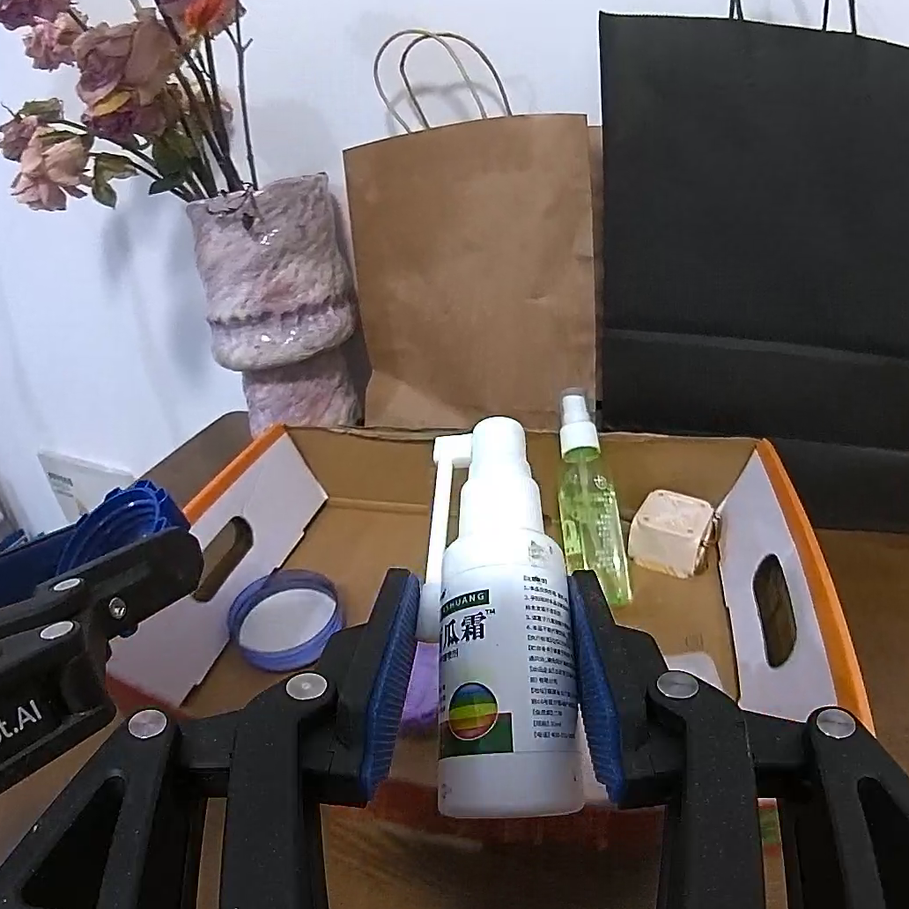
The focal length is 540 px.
breadth of the white spray bottle - 26 mm.
